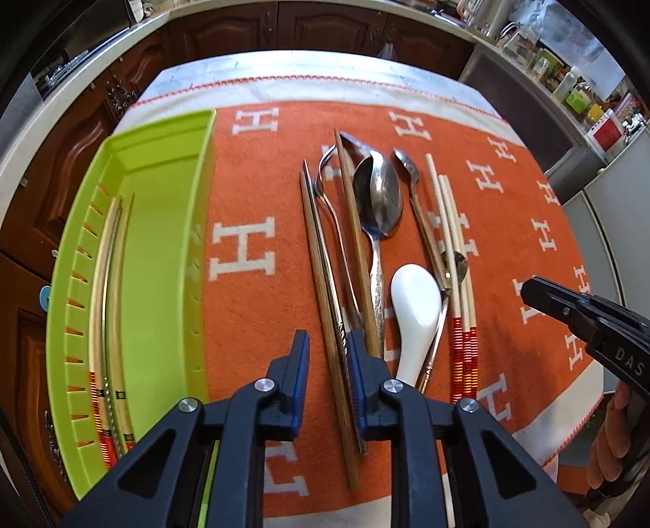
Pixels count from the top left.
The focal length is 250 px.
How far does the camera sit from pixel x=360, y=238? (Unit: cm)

16.7cm.

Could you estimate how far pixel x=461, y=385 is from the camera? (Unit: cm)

14.5cm.

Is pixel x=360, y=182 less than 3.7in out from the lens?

No.

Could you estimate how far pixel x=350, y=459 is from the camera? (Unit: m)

0.126m.

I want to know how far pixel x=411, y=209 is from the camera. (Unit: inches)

7.8in.

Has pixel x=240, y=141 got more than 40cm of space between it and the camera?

No.

